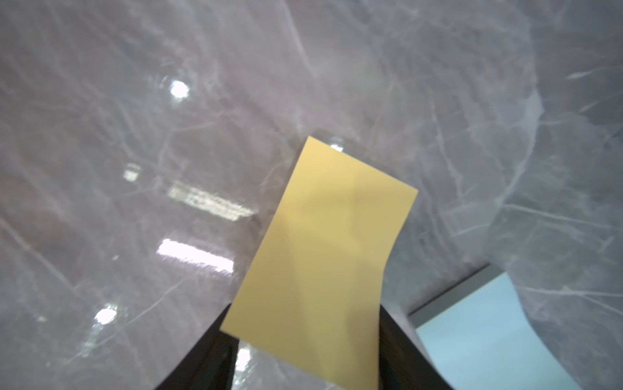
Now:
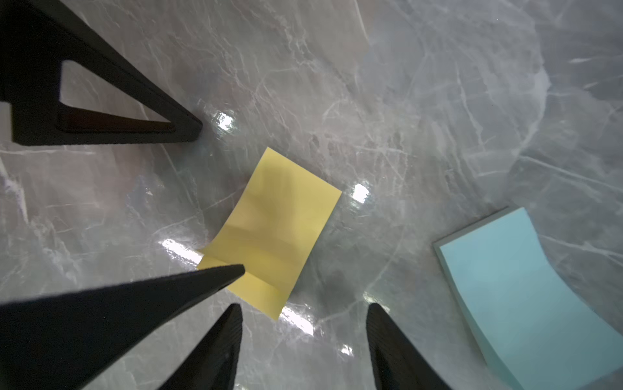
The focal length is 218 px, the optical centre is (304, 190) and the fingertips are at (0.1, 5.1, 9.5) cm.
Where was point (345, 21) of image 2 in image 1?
[274, 42]
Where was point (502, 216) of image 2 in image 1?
[484, 285]
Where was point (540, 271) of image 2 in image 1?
[520, 334]
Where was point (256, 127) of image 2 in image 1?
[171, 213]
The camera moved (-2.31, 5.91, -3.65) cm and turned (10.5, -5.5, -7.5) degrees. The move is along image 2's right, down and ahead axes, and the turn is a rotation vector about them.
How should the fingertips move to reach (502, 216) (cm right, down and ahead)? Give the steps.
In image 1: (484, 285)
Lens distortion: small
Without the rotation = (484, 285) rotated by (-10.5, 5.5, 7.5) degrees = (528, 381)
Disparity in y = 381 - 216 = 165 px
Pixels from centre = 381 - 190 = 191 px
Depth = (focal length × move down - pixels from centre × move ahead) / disparity = (218 × 5.91 - 191 × (-3.65)) / 165 = (1288.38 - (-697.15)) / 165 = 1985.53 / 165 = 12.0 cm
Right of the camera = (x - centre x) × depth / focal length = (502 - 304) × 12.0 / 218 = 10.9 cm
Down from the camera = (y - centre y) × depth / focal length = (216 - 190) × 12.0 / 218 = 1.4 cm
From the fingertips = (right, down, depth) - fingertips = (10.9, 1.4, 12.0) - (0.1, 5.1, 9.5) = (10.8, -3.7, 2.5) cm
Between the fingers? no
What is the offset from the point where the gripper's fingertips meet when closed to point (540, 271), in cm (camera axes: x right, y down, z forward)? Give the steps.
In image 1: (520, 334)
Lens distortion: small
Without the rotation = (520, 334) rotated by (-10.5, 5.5, 7.5) degrees = (583, 464)
Disparity in y = 464 - 271 = 193 px
Pixels from centre = 464 - 190 = 274 px
Depth = (focal length × move down - pixels from centre × move ahead) / disparity = (218 × 5.91 - 274 × (-3.65)) / 193 = (1288.38 - (-1000.1)) / 193 = 2288.48 / 193 = 11.9 cm
Right of the camera ≈ 12.9 cm
Down from the camera ≈ 4.1 cm
From the fingertips = (right, down, depth) - fingertips = (12.9, 4.1, 11.9) - (0.1, 5.1, 9.5) = (12.8, -1.0, 2.4) cm
Between the fingers? no
